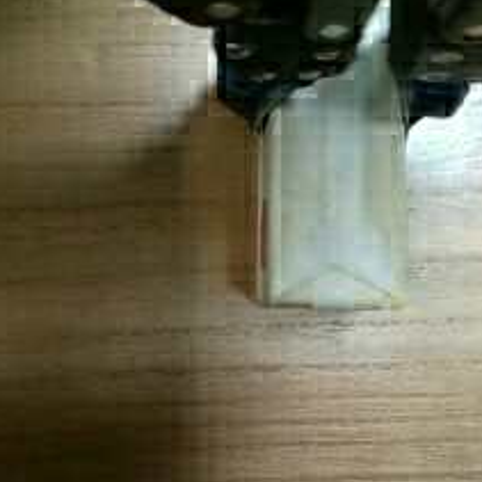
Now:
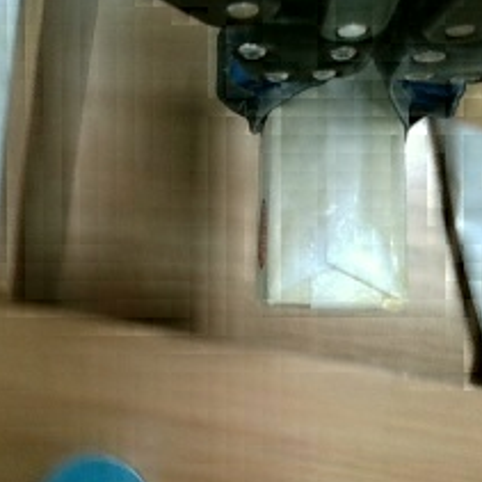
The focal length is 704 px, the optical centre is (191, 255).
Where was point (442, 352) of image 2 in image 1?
out of view
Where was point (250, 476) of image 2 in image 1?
out of view
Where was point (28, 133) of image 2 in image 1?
out of view
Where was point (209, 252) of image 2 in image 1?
[188, 327]
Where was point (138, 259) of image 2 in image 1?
[68, 362]
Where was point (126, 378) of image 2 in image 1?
out of view
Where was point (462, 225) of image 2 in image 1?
out of view
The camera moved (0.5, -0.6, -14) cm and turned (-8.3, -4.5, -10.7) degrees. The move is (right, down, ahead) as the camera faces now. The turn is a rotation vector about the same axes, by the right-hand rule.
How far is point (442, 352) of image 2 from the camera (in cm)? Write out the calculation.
Same point in image 1: out of view, so can't triangulate
Depth: about 32.9 cm
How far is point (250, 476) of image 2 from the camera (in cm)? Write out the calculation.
Same point in image 1: out of view, so can't triangulate
Depth: about 23.5 cm
